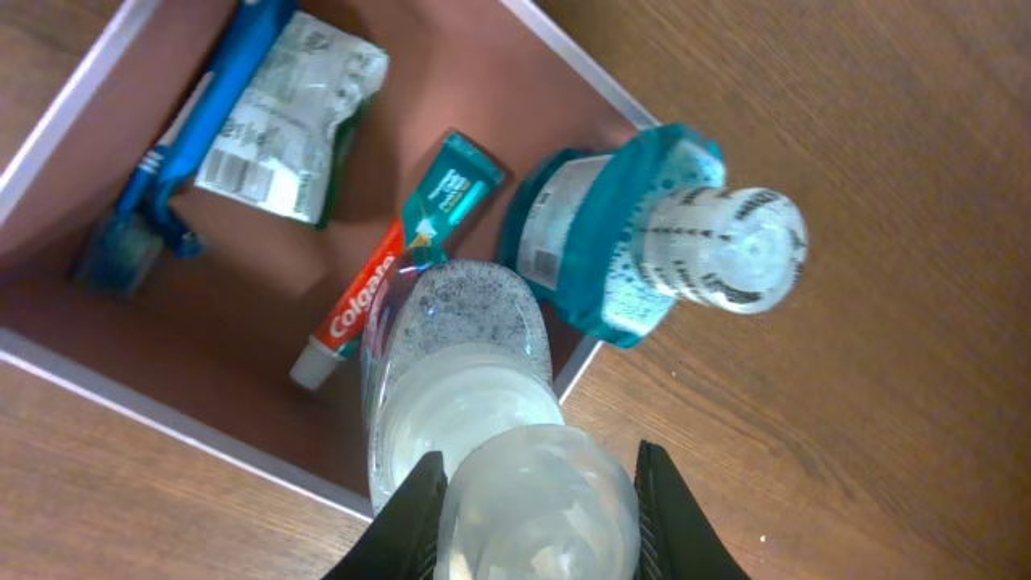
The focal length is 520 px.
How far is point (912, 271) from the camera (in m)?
0.388
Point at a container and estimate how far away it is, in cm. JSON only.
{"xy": [178, 355], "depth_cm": 22.3}
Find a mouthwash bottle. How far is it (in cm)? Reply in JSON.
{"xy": [632, 236], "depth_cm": 15.8}
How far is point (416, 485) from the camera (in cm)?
7.7
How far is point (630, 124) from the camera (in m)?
0.212
